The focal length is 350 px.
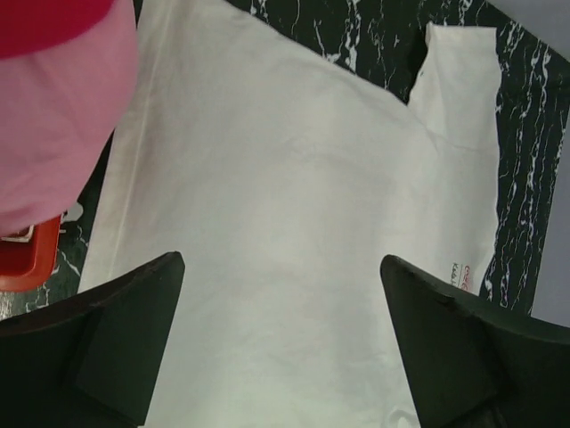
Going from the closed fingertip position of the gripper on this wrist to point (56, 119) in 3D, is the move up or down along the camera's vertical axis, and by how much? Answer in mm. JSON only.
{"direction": "up", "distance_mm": 82}

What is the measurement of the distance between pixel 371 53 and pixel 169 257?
1.402ft

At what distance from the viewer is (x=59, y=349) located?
6.9 cm

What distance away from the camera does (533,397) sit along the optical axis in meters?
0.061

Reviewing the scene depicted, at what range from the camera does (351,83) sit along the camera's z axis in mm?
446

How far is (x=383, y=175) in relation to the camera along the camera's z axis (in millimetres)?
490

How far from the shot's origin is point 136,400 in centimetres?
10.5

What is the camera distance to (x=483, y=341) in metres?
0.073

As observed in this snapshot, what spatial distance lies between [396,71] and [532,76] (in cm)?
34.9

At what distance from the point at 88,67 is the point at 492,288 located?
720 millimetres

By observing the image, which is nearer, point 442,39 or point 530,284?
point 442,39

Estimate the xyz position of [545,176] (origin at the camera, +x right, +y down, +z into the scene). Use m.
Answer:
(0.531, -0.084, 0.703)

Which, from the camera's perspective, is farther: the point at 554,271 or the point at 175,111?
the point at 554,271

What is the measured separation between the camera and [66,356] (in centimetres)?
7.1

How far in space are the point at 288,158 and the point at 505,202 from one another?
0.472 m

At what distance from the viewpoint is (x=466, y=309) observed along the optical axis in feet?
0.281

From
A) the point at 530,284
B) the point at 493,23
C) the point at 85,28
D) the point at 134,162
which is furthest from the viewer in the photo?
the point at 530,284

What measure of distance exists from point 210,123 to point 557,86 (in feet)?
2.347

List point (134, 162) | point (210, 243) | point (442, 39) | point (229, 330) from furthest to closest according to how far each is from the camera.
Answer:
1. point (442, 39)
2. point (229, 330)
3. point (210, 243)
4. point (134, 162)

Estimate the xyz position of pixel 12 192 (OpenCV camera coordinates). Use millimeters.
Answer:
(-179, -16, 224)

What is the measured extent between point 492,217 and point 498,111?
0.188 metres

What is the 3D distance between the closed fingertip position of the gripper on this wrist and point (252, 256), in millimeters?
262

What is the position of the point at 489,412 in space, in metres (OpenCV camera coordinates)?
(0.043, 0.041, 0.073)

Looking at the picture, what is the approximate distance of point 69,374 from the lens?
0.072 meters

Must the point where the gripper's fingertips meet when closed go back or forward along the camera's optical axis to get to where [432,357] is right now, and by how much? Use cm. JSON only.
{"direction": "back", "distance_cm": 5.1}

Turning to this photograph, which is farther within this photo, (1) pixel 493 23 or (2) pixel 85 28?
(1) pixel 493 23

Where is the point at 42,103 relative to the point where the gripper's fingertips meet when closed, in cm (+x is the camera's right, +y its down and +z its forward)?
(-15.1, -9.0, 6.6)
